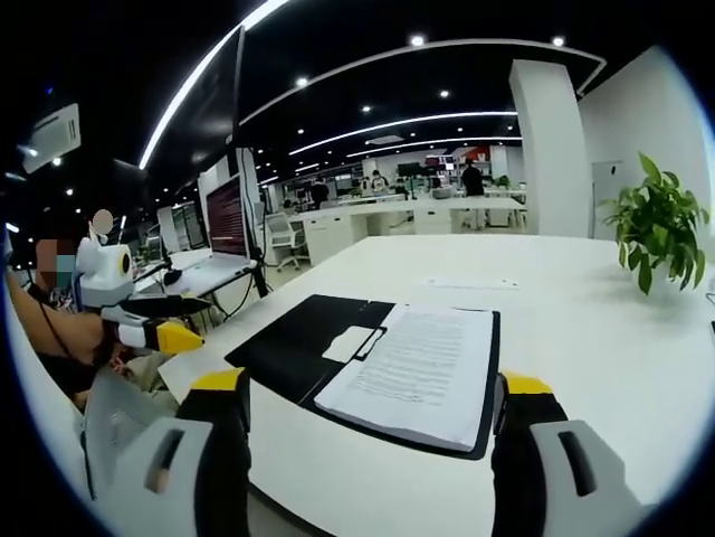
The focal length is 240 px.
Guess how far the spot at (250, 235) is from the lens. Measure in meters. It's roughly 0.569 m from the lens.
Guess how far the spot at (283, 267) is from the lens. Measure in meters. It's roughly 3.451 m from the lens.
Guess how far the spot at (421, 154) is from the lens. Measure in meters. It's roughly 5.606 m from the lens.
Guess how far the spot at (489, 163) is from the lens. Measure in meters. It's roughly 5.434 m from the lens.
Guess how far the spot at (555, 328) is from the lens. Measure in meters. It's roughly 0.330 m from the lens.
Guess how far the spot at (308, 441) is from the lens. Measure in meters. It's roughly 0.232 m from the lens.
